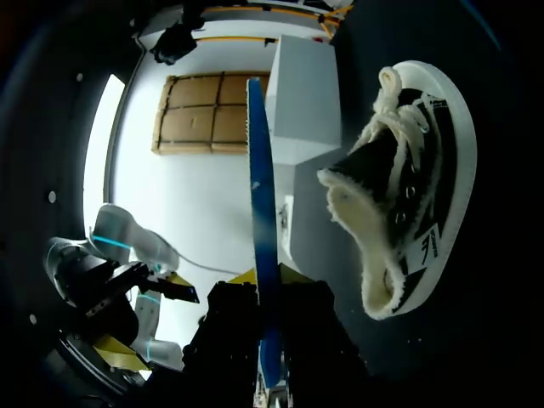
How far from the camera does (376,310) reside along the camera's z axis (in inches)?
5.33

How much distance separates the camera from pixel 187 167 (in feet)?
4.835

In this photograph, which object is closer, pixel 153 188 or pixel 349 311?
pixel 349 311

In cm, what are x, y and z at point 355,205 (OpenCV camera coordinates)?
(7.8, 0.4, 15.5)

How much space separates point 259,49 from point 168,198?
1789 millimetres

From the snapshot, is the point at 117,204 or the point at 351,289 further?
the point at 117,204

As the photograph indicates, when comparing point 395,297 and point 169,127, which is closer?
point 395,297

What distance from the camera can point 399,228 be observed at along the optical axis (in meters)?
0.090

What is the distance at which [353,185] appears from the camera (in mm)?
96

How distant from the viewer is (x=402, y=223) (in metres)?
0.090

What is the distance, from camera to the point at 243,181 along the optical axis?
1534 mm

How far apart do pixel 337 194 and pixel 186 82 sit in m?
1.859

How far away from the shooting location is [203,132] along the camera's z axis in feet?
4.484

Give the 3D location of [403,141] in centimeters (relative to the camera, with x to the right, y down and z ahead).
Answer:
(8.5, -3.9, 8.9)

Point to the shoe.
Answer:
(408, 195)

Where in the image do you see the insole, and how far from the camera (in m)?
(259,170), 0.079 m

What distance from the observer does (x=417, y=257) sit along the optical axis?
0.094 m

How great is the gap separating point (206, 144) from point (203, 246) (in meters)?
0.900

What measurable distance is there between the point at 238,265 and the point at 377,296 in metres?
1.584
